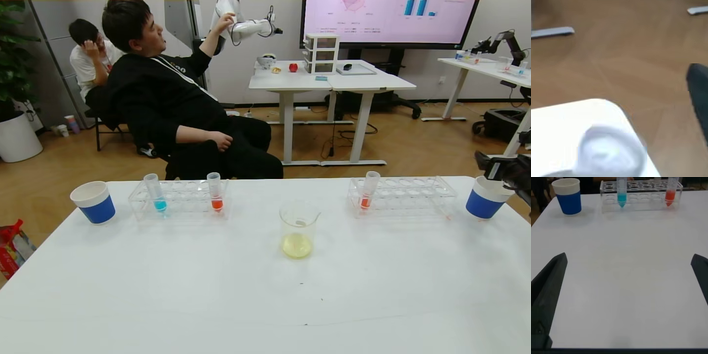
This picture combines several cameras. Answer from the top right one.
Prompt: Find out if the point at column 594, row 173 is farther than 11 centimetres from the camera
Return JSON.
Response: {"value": true}

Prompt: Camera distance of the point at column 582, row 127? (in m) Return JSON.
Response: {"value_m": 0.293}

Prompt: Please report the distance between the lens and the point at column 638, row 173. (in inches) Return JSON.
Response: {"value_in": 6.6}

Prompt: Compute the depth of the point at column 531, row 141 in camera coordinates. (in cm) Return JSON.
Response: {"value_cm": 26.6}

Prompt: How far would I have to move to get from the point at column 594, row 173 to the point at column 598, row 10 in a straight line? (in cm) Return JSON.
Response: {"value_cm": 189.6}

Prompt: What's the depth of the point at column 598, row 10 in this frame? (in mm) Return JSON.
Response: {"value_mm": 1951}

